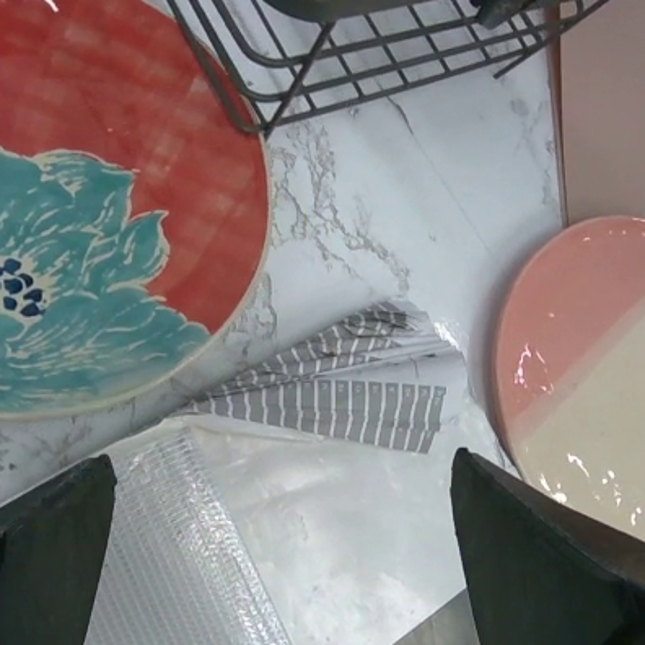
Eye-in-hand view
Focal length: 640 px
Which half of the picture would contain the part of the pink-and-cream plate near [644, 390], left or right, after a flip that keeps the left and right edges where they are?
right
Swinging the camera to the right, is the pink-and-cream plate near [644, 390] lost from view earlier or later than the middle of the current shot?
later
